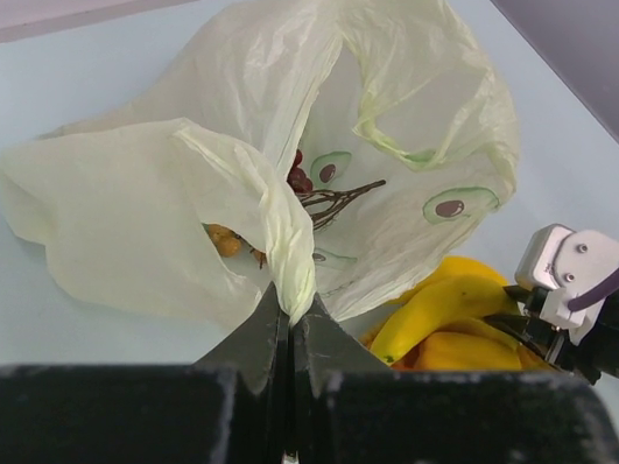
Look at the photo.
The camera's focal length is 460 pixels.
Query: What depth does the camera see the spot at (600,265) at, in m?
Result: ~0.283 metres
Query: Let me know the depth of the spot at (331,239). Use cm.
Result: ~42.0 centimetres
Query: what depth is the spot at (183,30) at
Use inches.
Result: ~21.4 inches
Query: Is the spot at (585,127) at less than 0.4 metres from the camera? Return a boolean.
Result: false
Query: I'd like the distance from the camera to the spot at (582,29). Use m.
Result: ~0.713 metres
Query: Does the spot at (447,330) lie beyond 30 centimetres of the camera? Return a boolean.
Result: true
